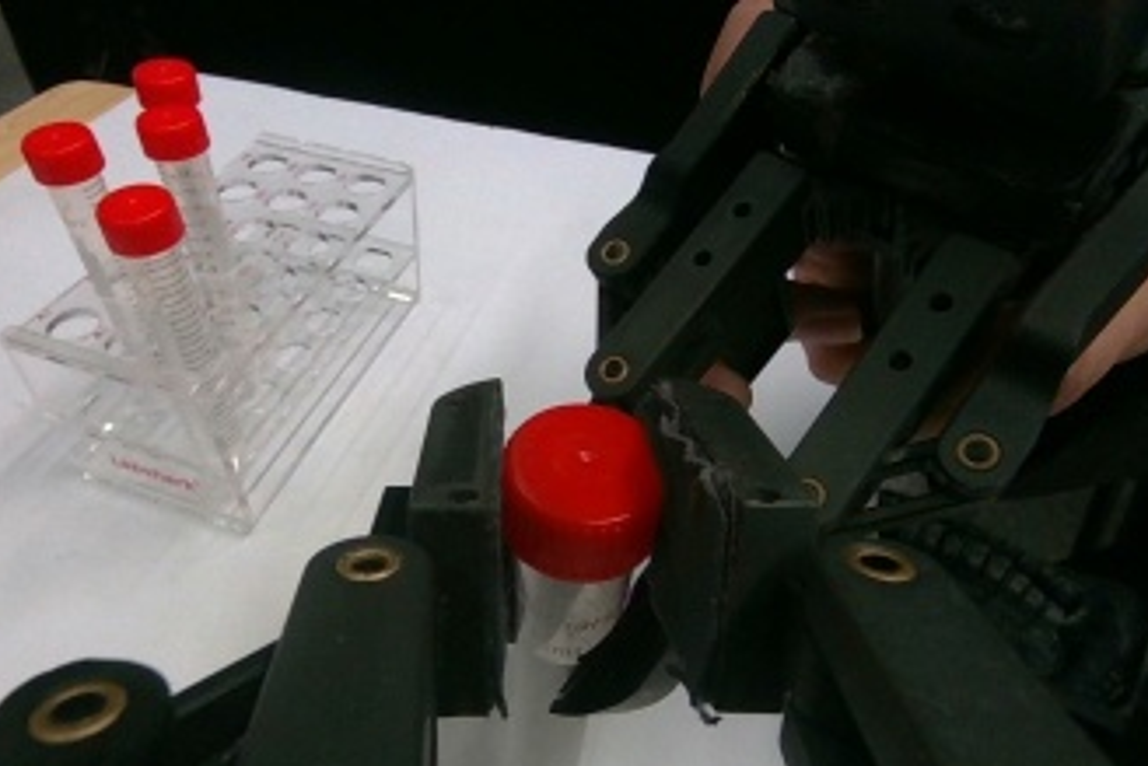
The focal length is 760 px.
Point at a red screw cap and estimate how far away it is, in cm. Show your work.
Location: (138, 218)
Endpoints: (106, 238), (174, 203)
Apparent span = √((174 - 106)² + (238 - 203)²) = 76 px
True span ≈ 2.0 cm
Depth = focal length · true span / apparent span = 760 · 2.0 / 76 = 20.0 cm
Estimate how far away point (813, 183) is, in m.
0.13
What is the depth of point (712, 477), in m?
0.08
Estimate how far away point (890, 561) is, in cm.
7.1
